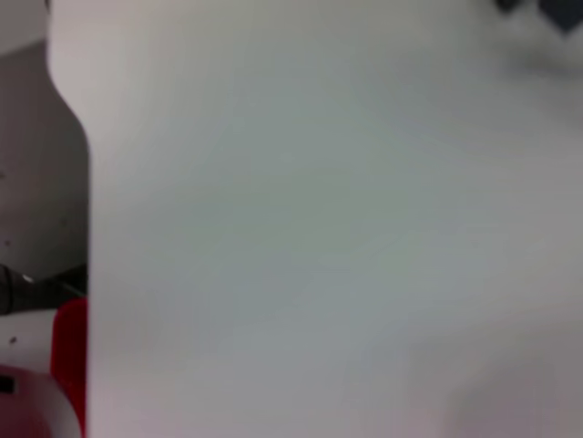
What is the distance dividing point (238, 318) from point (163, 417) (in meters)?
0.049

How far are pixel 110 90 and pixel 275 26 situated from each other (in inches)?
3.50

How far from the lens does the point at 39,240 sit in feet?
2.884

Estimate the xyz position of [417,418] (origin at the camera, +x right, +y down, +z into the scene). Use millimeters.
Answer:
(47, 77, 216)

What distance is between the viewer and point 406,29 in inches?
10.52

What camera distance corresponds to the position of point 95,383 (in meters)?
0.237

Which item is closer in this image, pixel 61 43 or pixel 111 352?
pixel 111 352

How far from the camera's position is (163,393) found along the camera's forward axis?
9.10 inches

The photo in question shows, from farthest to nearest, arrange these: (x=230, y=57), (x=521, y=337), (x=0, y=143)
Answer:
(x=0, y=143), (x=230, y=57), (x=521, y=337)

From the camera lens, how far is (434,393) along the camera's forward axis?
217mm

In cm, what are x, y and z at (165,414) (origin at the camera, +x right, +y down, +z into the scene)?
(-5.4, 8.0, 22.9)

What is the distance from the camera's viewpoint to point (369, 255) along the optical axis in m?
0.237

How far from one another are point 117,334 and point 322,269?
0.306ft

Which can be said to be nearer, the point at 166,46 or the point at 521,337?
the point at 521,337

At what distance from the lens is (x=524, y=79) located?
25.1cm

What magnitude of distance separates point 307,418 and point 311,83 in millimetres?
151

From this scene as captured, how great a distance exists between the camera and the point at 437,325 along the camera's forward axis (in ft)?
0.737

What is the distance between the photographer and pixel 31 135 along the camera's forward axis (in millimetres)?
667

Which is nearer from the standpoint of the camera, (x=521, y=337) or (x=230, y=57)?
(x=521, y=337)

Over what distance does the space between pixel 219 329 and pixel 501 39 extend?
18.4cm

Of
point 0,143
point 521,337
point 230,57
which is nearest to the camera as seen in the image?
point 521,337

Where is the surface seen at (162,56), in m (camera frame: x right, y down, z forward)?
(-0.069, -0.084, 0.282)

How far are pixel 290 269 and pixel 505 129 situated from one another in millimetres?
113
